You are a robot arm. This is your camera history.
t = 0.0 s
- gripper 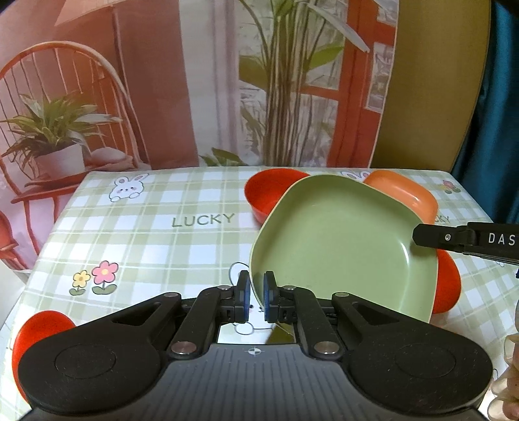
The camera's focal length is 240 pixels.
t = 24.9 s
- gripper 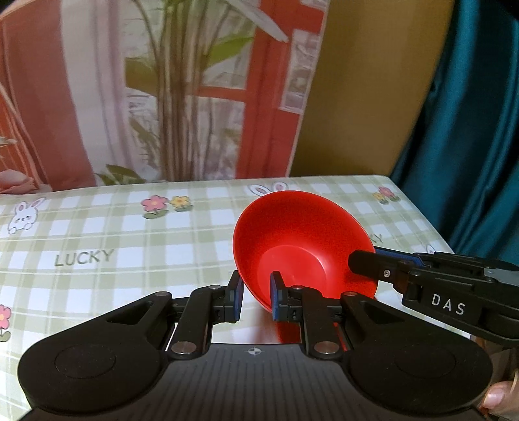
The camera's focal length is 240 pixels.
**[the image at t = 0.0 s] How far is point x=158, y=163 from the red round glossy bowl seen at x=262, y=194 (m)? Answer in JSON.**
{"estimate_m": 0.265}

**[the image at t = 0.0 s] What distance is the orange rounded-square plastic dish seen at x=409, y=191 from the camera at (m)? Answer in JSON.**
{"estimate_m": 0.377}

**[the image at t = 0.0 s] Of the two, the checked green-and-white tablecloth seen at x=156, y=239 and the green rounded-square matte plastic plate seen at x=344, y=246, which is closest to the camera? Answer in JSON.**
{"estimate": "green rounded-square matte plastic plate"}

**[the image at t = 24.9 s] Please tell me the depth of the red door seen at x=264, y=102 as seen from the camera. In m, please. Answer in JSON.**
{"estimate_m": 0.351}

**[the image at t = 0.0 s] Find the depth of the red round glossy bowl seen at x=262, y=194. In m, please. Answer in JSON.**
{"estimate_m": 0.352}

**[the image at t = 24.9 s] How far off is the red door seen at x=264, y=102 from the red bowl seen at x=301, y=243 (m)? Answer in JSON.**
{"estimate_m": 0.253}

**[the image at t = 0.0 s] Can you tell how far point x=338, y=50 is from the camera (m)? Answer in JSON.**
{"estimate_m": 0.324}

